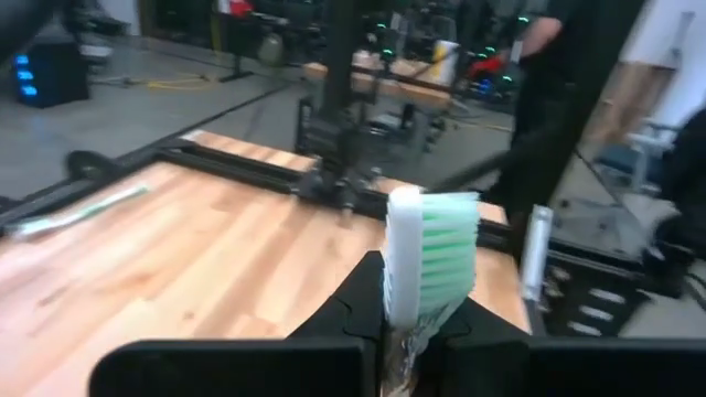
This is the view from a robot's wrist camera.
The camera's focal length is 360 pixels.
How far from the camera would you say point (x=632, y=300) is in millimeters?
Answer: Approx. 609 millimetres.
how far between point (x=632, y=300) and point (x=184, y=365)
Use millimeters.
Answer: Approx. 774 millimetres.
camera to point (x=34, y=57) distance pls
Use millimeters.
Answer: Approx. 2920 millimetres.
